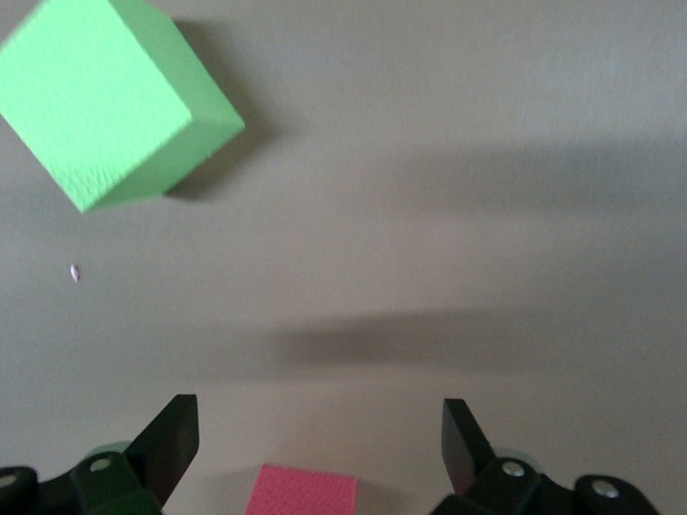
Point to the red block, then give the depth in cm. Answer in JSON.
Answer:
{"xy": [301, 490], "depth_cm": 24.2}

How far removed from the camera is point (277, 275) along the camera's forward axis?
22.5cm

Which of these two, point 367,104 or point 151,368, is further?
point 151,368

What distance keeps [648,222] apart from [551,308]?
6.2cm

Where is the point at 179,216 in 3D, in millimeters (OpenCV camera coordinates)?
(-89, -24, 221)

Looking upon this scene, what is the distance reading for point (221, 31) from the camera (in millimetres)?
195

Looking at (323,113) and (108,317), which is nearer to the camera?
(323,113)

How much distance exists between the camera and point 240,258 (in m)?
0.22

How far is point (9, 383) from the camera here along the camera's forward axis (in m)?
0.26

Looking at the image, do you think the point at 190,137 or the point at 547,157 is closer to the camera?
the point at 190,137

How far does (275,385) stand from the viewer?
0.796 feet

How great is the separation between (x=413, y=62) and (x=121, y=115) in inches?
4.99

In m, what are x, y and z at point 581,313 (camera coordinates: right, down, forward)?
(0.122, 0.027, 0.216)

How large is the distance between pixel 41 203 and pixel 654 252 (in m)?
0.32

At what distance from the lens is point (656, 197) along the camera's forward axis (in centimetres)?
19.8

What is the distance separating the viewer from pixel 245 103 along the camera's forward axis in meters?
0.20

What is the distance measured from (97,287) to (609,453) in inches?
12.11

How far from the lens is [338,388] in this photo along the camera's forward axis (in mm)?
240
